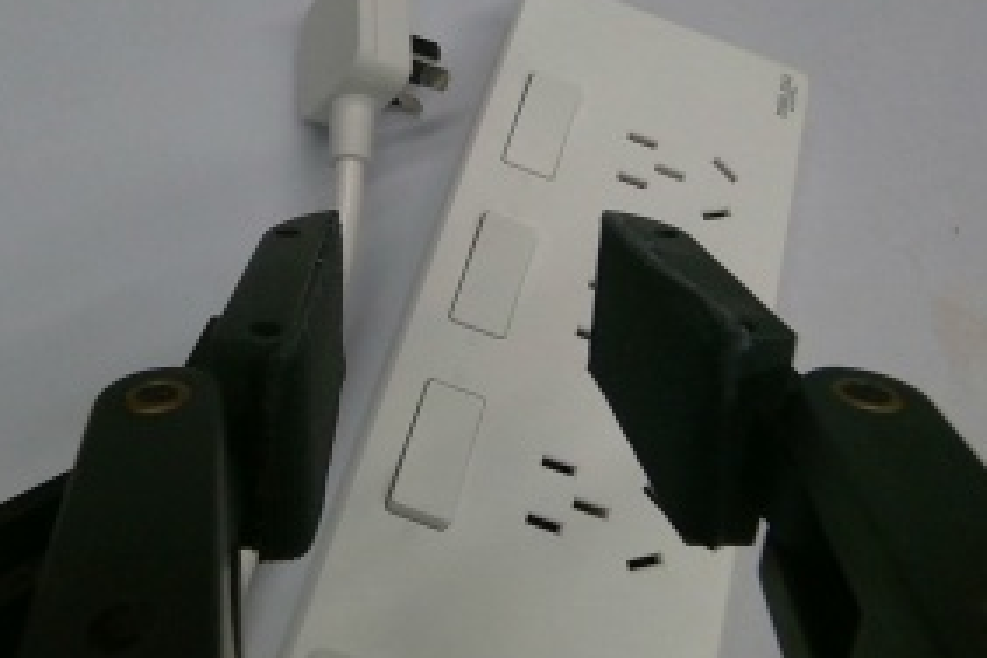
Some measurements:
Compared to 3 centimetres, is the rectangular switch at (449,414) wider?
no
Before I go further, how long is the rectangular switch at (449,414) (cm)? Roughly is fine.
3
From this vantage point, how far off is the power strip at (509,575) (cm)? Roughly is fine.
15
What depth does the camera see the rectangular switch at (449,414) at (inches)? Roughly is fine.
6
